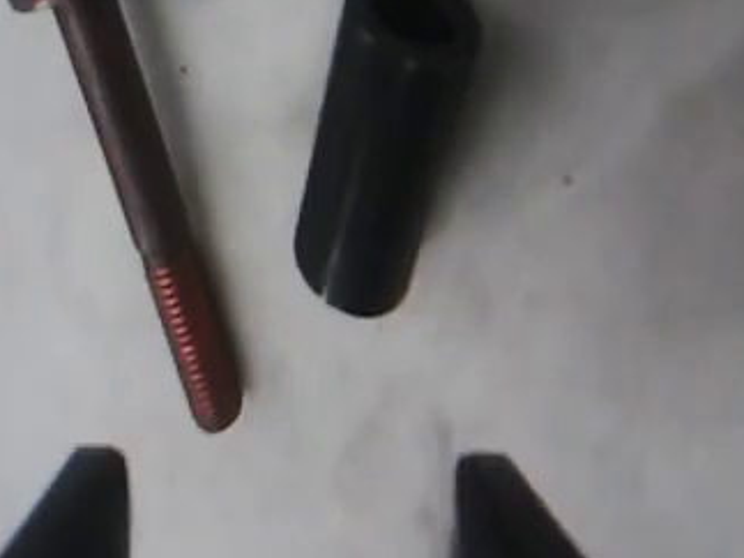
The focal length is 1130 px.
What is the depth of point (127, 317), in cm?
18.7
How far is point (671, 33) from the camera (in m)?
0.118
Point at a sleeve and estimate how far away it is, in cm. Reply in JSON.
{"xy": [385, 137], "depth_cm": 12.3}
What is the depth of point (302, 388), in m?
0.172
